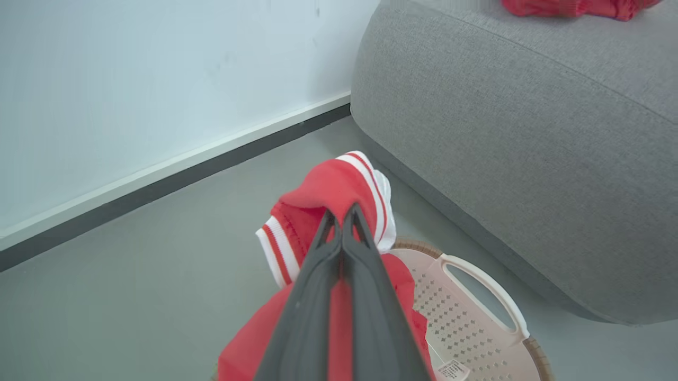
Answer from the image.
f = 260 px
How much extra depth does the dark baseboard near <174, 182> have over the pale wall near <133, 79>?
About 13.5 centimetres
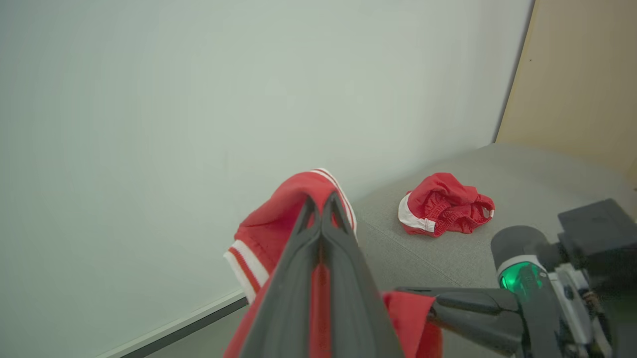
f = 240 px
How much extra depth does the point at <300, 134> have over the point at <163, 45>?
About 23.7 centimetres
